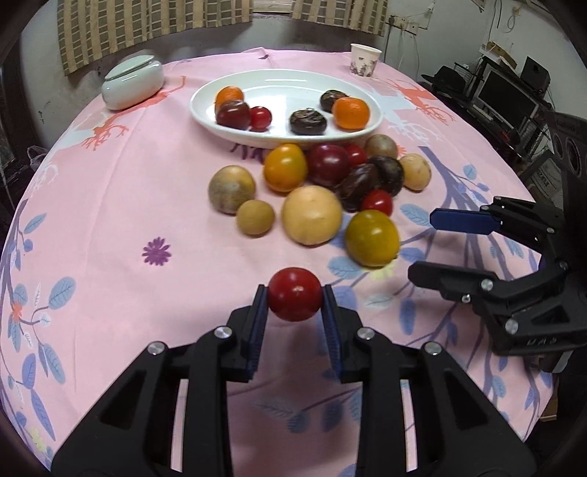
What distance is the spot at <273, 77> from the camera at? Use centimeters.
32.1 cm
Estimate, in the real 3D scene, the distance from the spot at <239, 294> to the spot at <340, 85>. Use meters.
0.354 m
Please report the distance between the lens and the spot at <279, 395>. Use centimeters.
10.8 cm
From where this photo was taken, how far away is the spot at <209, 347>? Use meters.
0.068 m
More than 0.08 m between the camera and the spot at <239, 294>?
yep
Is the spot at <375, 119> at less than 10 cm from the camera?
nope
